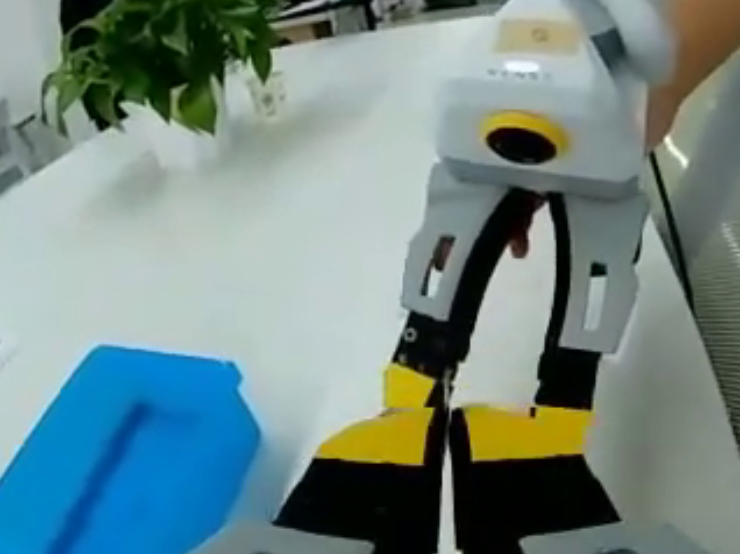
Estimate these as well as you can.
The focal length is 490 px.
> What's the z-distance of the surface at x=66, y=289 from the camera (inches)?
18.6 inches
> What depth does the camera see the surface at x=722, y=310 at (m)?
0.281 metres
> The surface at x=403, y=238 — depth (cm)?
42.8 centimetres
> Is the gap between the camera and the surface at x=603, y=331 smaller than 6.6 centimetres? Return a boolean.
false
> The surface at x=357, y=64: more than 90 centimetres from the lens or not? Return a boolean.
true
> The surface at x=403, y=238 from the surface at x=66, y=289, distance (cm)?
37.6 centimetres
